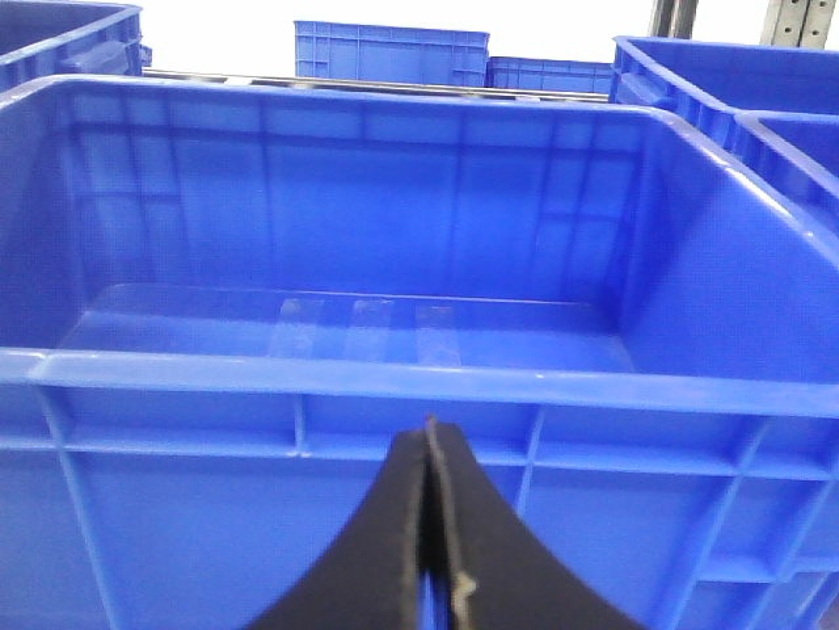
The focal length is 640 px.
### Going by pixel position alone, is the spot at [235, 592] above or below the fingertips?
In the image, the spot at [235, 592] is below the fingertips.

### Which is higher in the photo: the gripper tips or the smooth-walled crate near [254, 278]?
In the photo, the smooth-walled crate near [254, 278] appears higher than the gripper tips.

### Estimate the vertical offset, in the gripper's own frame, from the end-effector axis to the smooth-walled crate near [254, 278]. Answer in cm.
Move 8.6 cm down.

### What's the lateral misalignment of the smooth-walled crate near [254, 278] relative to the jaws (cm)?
Best guess: 12.5 cm left.

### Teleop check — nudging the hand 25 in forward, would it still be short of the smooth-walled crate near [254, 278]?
no

